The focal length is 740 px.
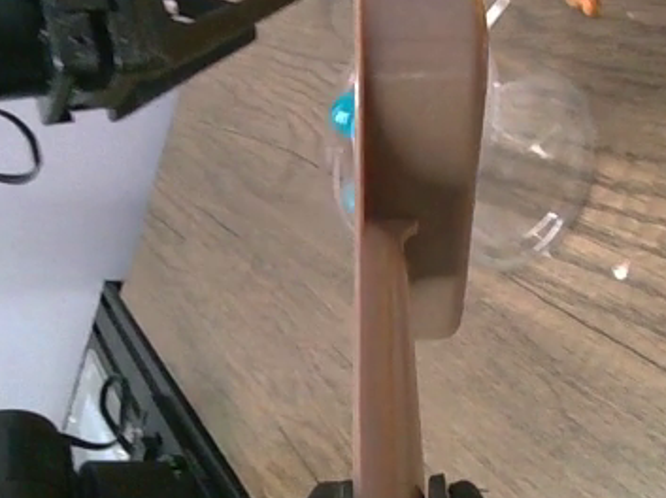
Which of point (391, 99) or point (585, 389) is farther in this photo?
point (585, 389)

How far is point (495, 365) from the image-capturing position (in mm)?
276

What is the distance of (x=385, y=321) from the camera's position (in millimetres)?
107

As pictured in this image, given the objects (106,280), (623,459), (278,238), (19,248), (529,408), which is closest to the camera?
(623,459)

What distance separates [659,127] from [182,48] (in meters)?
0.165

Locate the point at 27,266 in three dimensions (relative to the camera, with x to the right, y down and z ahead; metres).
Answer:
(-0.277, 0.017, 0.688)

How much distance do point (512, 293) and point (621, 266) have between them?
4.9 centimetres

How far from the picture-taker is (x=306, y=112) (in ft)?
1.435

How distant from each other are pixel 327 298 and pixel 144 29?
0.175m

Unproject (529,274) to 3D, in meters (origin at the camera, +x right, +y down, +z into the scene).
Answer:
(0.073, 0.010, 0.270)

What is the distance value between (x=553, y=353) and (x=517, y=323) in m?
0.021

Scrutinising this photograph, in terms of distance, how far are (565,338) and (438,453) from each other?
77mm

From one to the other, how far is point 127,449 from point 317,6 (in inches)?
13.31

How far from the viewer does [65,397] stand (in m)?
0.750

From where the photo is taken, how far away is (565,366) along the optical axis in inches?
9.80

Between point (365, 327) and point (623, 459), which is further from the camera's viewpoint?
point (623, 459)

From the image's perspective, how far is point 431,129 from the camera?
0.129 metres

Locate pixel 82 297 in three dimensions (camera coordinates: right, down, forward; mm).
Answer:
(-240, 47, 722)

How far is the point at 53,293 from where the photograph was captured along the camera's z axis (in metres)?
0.708

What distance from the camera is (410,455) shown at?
3.48 inches

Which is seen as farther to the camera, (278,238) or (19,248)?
(19,248)

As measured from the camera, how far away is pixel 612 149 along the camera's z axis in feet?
0.814

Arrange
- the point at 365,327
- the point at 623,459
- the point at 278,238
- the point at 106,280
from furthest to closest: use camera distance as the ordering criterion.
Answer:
the point at 106,280
the point at 278,238
the point at 623,459
the point at 365,327
